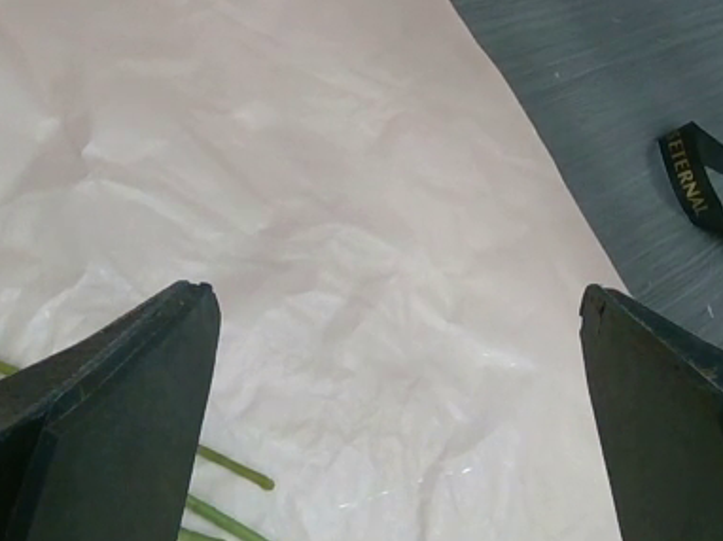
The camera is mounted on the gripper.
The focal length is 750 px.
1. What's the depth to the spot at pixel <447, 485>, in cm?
37.7 centimeters
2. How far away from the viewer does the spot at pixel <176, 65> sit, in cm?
38.5 centimeters
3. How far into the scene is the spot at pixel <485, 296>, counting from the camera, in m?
0.422 meters
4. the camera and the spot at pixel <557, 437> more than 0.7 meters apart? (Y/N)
N
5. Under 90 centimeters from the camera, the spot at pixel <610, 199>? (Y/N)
Y
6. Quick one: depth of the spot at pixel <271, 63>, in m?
0.409 meters
